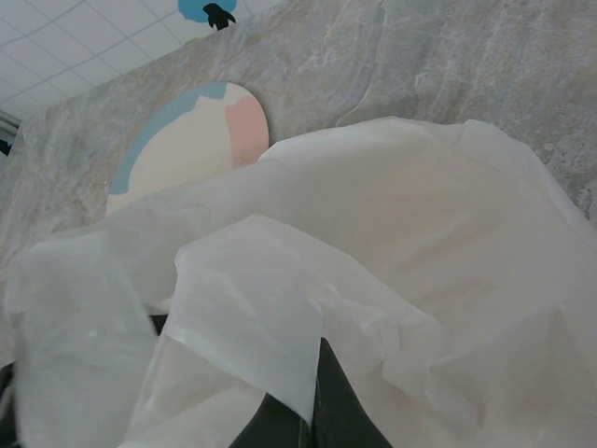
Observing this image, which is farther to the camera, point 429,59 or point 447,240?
point 429,59

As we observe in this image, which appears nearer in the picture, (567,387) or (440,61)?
(567,387)

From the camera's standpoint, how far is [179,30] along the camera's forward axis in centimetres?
54.8

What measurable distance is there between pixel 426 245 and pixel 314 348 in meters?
0.18

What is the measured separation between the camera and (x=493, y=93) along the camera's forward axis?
294 mm

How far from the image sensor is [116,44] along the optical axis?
0.57 metres

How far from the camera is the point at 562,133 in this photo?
26.0 cm

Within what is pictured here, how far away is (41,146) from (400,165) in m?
0.69

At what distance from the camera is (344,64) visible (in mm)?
380

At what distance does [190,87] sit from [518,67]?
393 millimetres

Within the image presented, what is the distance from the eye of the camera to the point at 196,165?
432 mm

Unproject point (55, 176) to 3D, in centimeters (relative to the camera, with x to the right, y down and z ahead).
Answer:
(-40.8, -7.9, 59.7)

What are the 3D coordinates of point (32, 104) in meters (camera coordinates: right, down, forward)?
(-0.539, -0.241, 0.721)

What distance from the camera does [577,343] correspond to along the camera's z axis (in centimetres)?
18.9

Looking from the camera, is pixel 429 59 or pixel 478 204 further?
pixel 429 59

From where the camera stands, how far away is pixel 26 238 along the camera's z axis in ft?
1.88

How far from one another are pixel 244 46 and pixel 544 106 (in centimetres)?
35.7

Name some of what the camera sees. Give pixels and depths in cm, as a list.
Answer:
- plate (186, 140): 45.8 cm
- plastic bag (448, 234): 24.0 cm
